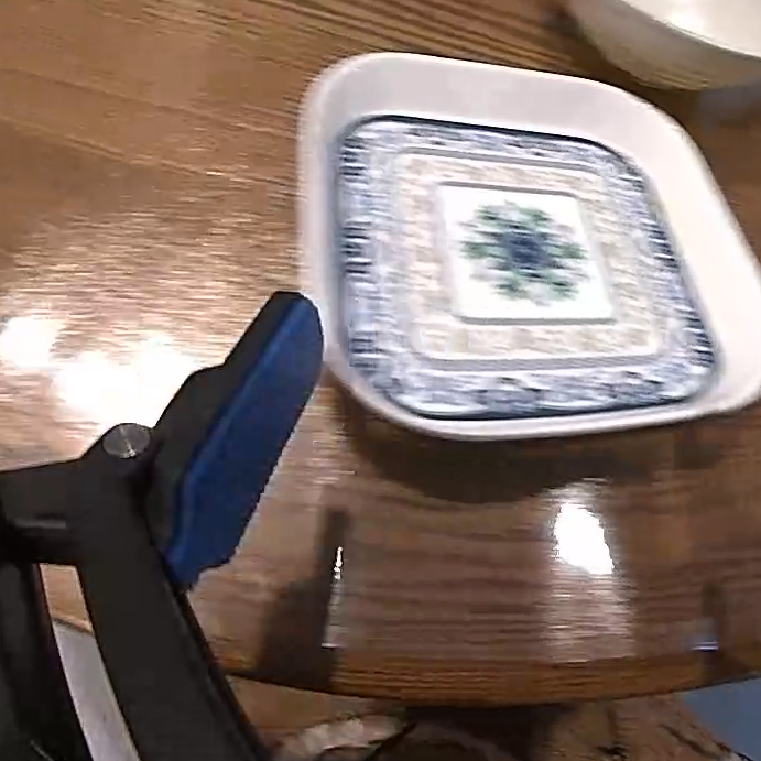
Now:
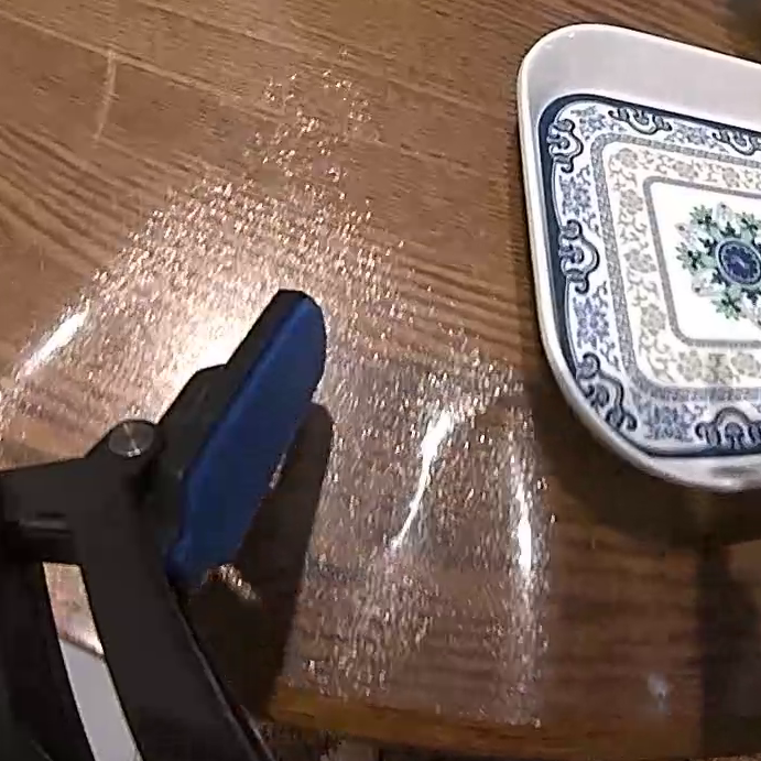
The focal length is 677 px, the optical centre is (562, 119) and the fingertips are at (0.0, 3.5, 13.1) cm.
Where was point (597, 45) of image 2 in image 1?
[390, 71]
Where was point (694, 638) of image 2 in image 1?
[485, 583]
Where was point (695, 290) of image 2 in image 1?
[475, 276]
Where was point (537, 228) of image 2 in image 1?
[320, 230]
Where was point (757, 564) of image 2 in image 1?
[545, 518]
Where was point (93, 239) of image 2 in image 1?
out of view
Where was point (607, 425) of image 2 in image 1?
[376, 392]
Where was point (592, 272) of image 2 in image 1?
[377, 265]
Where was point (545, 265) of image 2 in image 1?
[324, 261]
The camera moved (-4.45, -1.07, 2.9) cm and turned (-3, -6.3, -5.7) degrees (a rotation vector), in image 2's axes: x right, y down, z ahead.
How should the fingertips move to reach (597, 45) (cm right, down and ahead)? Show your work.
Same point in image 1: (390, 71)
Lens distortion: small
With the camera's turn undone = (390, 71) rotated by (3, 6.3, 5.7) degrees = (474, 24)
Shift in x = 474 - 597 = -123 px
Pixels from centre = 474 - 562 = -88 px
Depth = (focal length * move right - pixels from centre * move ahead) / shift = (677 * (-4.45) - (-88) * 2.9) / (-123) = (-3012.65 - (-255.2)) / (-123) = -2757.45 / (-123) = 22.4 cm
Right of the camera = (x - centre x) * depth / focal length = (597 - 562) * 22.4 / 677 = 1.2 cm
Down from the camera = (y - centre y) * depth / focal length = (45 - 119) * 22.4 / 677 = -2.4 cm
From the fingertips = (right, down, depth) - fingertips = (1.2, -2.4, 22.4) - (0.0, 3.5, 13.1) = (1.2, -5.9, 9.3) cm
Between the fingers? no
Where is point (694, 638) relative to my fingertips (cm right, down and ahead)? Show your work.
Same point in image 1: (485, 583)
Lens distortion: too large to triangulate
Depth by eye ~ 11.5 cm
Right of the camera ~ 2.9 cm
Down from the camera ~ 11.5 cm
From the fingertips = (right, down, depth) - fingertips = (2.9, 11.5, 11.5) - (0.0, 3.5, 13.1) = (2.9, 8.0, -1.6) cm
Between the fingers? no
